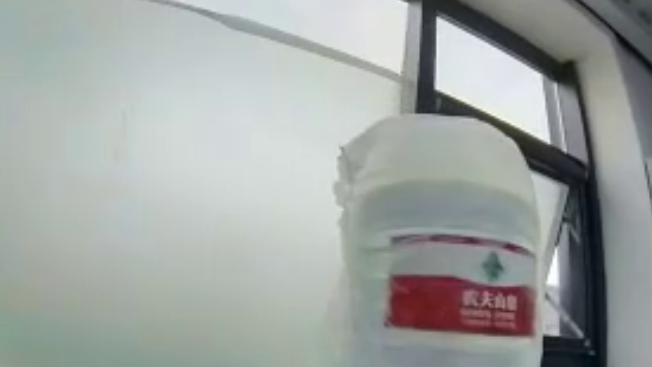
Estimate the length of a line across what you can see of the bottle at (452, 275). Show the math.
True span ≈ 22.9 cm
Endpoints: (342, 275), (541, 275)
Apparent span = 541 - 342 = 199 px
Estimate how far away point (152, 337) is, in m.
0.794
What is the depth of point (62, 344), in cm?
70.2
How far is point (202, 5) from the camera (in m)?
1.042
